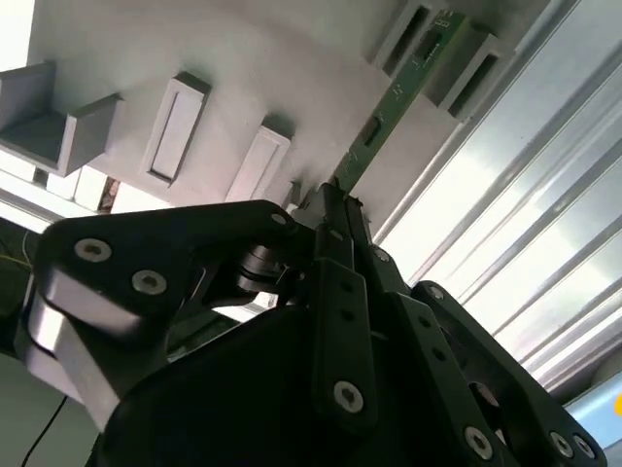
Of the surface at x=408, y=79 and the surface at x=328, y=175, nearest the camera position is the surface at x=408, y=79.
The distance between the lens and the surface at x=388, y=152 is 21 centimetres.
Taking the grey holder tray near x=244, y=58 as the reference, the surface at x=548, y=311 is farther away by 8 centimetres.
In this image, the depth of the surface at x=227, y=36 is roughly 18 centimetres.
